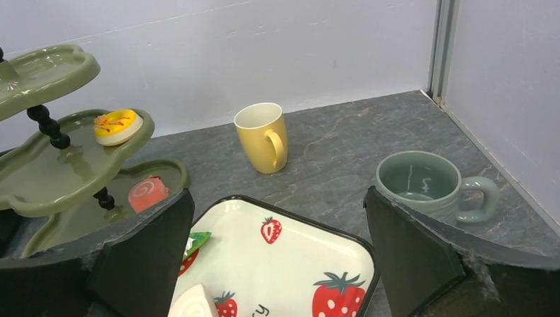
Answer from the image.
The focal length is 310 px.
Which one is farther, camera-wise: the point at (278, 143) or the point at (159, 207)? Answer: the point at (278, 143)
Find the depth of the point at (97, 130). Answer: 43.6 cm
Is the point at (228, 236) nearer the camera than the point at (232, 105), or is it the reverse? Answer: the point at (228, 236)
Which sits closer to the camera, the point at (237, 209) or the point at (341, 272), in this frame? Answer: the point at (341, 272)
